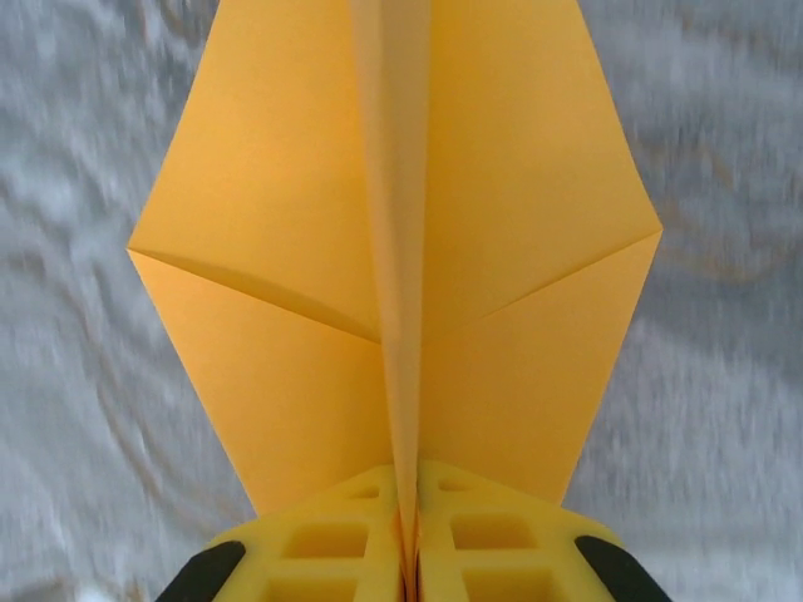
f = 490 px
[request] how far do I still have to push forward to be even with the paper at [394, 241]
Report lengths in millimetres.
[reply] 12mm
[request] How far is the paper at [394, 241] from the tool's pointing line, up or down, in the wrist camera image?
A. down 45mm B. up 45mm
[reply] B. up 45mm
